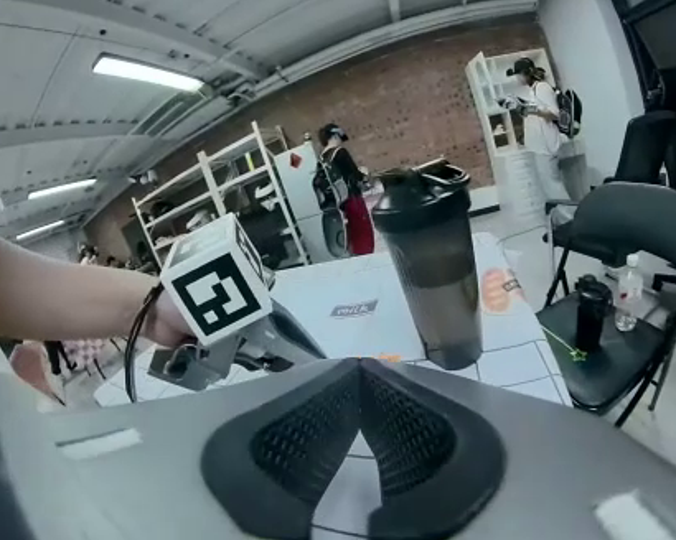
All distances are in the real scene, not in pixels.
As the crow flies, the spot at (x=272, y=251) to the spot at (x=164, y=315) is 10 ft.
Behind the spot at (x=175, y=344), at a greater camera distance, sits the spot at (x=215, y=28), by 5 ft.
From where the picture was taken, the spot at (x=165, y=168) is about 13 ft away.
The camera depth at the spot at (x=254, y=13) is 5 ft.
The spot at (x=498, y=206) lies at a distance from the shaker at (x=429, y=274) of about 11 ft.
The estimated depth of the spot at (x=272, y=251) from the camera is 10 ft.
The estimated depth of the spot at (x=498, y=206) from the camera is 9 ft.
